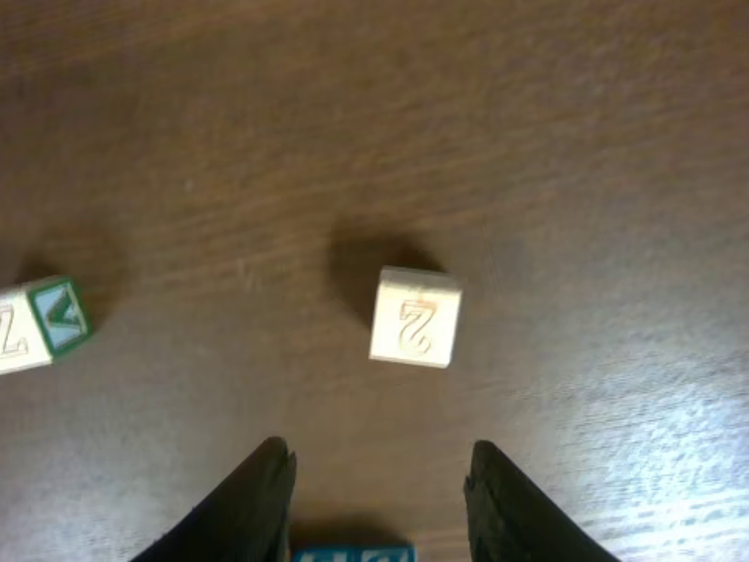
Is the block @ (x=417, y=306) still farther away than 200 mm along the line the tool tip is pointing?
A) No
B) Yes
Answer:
A) No
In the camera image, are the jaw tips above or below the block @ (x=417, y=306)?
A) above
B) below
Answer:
B) below
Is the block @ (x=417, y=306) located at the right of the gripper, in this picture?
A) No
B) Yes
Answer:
B) Yes
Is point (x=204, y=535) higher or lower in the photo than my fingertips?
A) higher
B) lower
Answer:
B) lower
